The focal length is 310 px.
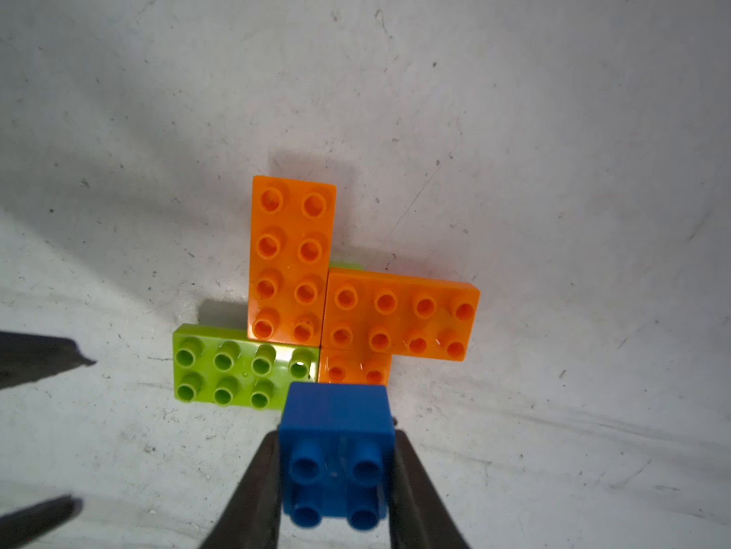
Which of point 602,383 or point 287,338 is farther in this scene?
point 602,383

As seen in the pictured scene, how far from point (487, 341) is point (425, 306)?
0.05 metres

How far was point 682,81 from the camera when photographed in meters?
0.14

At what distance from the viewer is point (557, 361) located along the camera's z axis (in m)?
0.17

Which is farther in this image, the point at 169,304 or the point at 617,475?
the point at 617,475

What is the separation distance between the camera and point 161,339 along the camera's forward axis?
0.469 feet

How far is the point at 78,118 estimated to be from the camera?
11.6 centimetres

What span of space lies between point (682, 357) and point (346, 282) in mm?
182

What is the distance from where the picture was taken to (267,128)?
125 mm

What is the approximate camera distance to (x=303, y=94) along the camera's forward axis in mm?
123

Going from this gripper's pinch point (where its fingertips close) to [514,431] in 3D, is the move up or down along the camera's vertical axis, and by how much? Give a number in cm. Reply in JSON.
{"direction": "down", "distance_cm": 2.9}

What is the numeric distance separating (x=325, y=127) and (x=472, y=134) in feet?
0.20

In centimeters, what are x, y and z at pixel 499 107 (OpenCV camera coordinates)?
(5.5, -6.5, 13.3)

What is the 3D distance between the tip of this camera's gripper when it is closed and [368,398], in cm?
1.7

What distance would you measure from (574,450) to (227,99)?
9.56 inches

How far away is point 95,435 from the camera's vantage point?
153 millimetres

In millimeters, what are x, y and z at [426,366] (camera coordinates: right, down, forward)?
(31, 44, 161)

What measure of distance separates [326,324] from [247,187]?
6.5 centimetres

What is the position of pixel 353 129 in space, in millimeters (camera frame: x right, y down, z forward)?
(-6, -57, 129)

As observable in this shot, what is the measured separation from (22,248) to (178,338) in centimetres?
8.3

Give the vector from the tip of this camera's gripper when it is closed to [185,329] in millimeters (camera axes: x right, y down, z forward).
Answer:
(-72, -28, 34)

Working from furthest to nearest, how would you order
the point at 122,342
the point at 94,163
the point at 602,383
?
the point at 602,383, the point at 122,342, the point at 94,163

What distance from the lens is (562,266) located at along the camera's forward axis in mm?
154

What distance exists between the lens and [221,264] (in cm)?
13.7

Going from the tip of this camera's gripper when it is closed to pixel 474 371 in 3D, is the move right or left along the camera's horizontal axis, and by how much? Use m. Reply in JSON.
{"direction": "right", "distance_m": 0.063}

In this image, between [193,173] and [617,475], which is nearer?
[193,173]

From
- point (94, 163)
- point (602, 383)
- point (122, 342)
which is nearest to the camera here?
point (94, 163)
